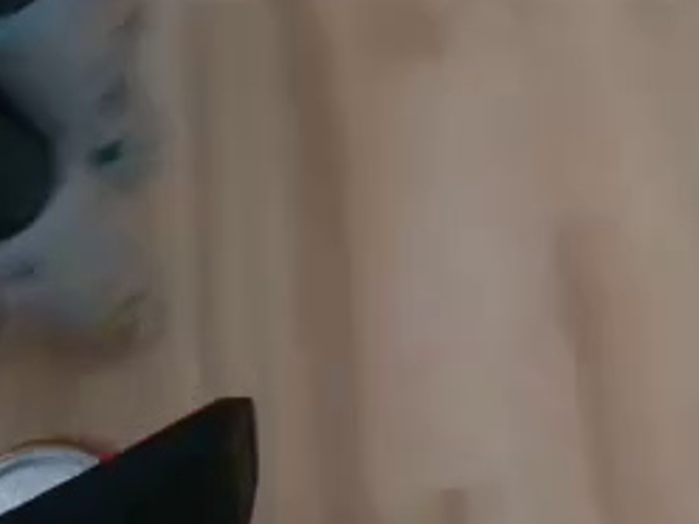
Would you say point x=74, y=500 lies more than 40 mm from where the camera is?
Yes
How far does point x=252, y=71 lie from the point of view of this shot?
52.6 cm
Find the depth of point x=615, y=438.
45.8 cm
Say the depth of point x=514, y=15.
53.8 cm
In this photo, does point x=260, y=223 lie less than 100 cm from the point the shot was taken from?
Yes
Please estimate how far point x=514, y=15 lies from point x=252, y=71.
15.6 cm
